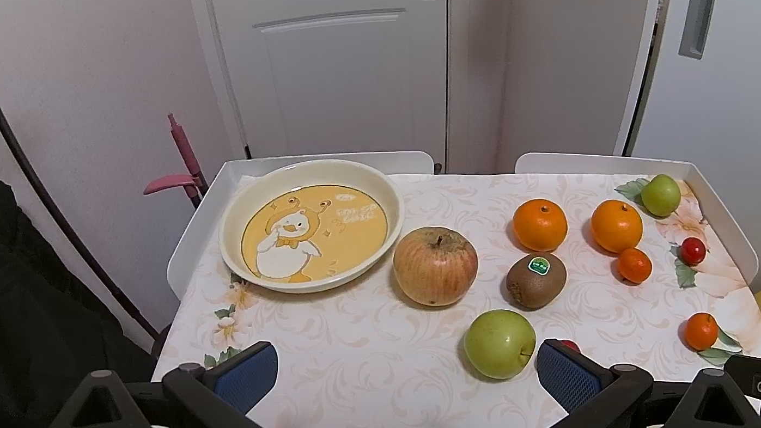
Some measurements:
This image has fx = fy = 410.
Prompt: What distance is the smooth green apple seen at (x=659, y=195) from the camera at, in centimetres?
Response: 42.7

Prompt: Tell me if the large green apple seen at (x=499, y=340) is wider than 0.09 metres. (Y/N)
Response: N

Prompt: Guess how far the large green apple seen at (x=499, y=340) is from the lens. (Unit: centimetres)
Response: 29.4

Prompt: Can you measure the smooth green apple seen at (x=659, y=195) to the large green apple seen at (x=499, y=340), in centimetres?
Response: 30.5

